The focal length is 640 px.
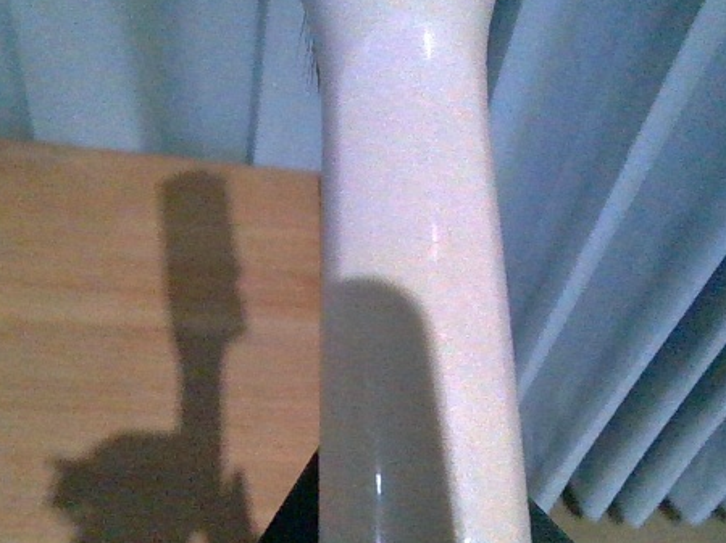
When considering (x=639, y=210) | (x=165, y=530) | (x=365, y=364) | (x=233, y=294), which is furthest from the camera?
(x=639, y=210)

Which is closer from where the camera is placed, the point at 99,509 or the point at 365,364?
the point at 365,364

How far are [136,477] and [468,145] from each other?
0.295 meters

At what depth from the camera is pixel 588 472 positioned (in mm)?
829

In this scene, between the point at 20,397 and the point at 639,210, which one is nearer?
the point at 20,397

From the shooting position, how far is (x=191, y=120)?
1.768 ft

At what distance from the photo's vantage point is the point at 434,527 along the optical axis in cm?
6.4

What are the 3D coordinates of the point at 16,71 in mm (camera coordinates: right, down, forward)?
(-272, -157, 505)

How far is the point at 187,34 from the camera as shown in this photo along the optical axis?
494 mm

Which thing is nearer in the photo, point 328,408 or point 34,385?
point 328,408

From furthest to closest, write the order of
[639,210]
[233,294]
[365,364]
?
1. [639,210]
2. [233,294]
3. [365,364]

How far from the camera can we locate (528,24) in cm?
49.4

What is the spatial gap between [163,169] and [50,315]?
19.6 centimetres

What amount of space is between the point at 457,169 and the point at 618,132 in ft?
1.770

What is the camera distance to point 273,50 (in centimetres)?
50.6

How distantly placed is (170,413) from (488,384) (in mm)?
313

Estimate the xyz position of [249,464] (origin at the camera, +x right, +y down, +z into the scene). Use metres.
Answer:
(-0.061, 0.103, 0.334)

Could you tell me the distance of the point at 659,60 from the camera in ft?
1.726

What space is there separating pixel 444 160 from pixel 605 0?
1.651 feet

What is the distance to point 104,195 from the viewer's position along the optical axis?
1.680 feet

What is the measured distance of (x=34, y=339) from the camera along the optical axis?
37.9 cm

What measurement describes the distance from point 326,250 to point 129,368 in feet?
1.068

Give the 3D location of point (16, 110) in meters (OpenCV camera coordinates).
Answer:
(-0.284, -0.132, 0.526)
